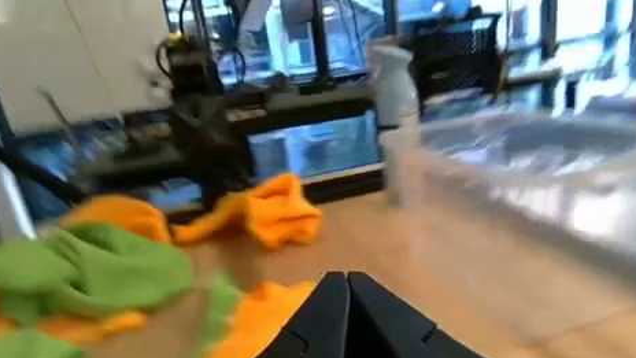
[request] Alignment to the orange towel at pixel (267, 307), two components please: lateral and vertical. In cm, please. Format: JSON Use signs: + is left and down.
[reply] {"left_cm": 4.5, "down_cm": 15.0}
